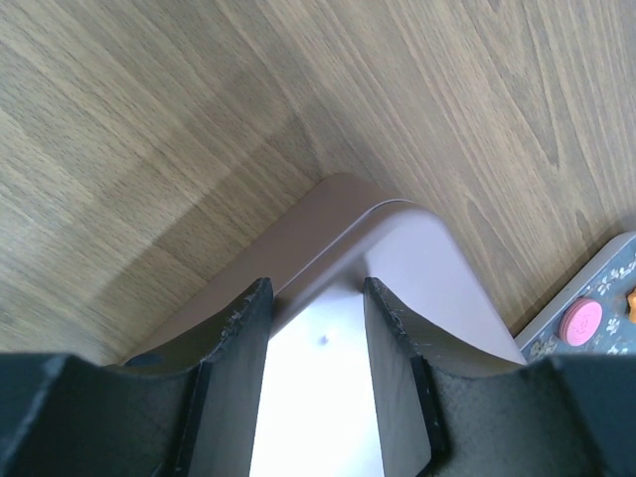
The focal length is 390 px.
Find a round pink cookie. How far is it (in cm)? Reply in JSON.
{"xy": [581, 320], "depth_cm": 34.2}
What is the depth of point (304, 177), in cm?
20.1
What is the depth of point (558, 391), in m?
0.033
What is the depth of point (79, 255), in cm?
17.2
